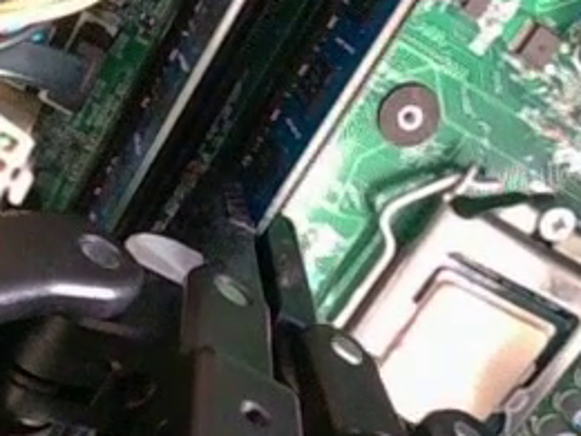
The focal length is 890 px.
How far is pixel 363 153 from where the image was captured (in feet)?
0.575

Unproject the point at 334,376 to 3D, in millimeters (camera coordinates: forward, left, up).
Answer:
(122, -6, -22)

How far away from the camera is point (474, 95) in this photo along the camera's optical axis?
175 millimetres

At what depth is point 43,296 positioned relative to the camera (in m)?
0.103

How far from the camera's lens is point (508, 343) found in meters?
0.191

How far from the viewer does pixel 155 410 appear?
10.1cm

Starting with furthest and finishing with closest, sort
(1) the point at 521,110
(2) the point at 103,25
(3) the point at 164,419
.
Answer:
(1) the point at 521,110 → (2) the point at 103,25 → (3) the point at 164,419

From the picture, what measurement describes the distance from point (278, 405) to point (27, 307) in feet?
0.103

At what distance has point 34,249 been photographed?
10.9 centimetres

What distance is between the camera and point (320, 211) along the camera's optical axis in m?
0.178

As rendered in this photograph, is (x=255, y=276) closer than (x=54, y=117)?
Yes

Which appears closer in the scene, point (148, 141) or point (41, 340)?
point (41, 340)

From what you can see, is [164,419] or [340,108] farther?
[340,108]

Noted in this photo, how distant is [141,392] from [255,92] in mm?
68

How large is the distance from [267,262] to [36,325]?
2.04 inches

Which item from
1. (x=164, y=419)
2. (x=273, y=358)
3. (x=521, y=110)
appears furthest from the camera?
(x=521, y=110)

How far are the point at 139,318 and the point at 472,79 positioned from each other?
3.44 inches

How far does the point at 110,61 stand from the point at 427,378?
0.304ft

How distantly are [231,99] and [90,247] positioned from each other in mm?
53

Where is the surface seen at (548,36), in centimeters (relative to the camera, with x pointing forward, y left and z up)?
(17.1, -4.6, 3.2)

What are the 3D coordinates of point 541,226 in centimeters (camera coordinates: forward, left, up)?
(18.4, -4.9, -0.2)

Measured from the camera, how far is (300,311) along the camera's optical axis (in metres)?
0.140

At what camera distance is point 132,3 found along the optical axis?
156 mm
